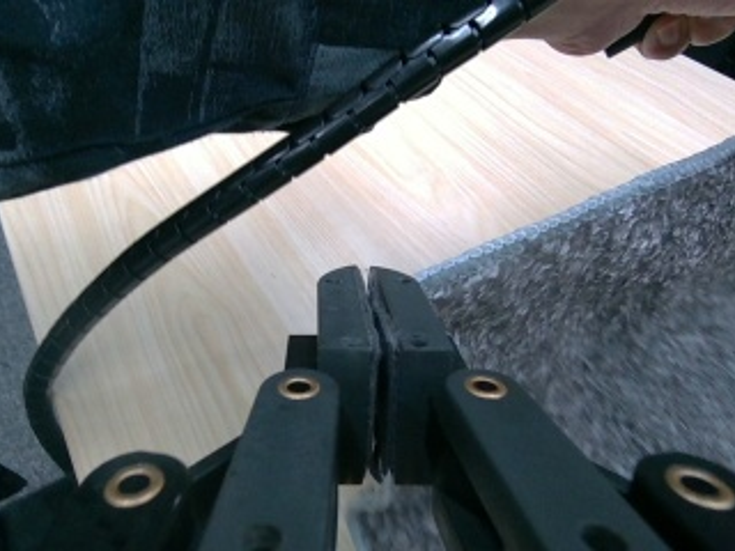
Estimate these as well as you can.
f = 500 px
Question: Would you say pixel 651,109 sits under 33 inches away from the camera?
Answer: Yep

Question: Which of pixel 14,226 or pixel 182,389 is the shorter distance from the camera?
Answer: Pixel 182,389

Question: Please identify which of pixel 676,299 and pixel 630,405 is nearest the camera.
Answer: Pixel 630,405

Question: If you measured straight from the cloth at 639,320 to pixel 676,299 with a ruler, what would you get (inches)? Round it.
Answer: About 1 inch

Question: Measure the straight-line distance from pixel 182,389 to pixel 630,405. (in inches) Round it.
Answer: About 8 inches

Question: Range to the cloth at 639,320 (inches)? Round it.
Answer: About 10 inches

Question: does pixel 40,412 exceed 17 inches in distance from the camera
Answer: Nope

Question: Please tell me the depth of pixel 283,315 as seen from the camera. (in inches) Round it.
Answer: About 10 inches

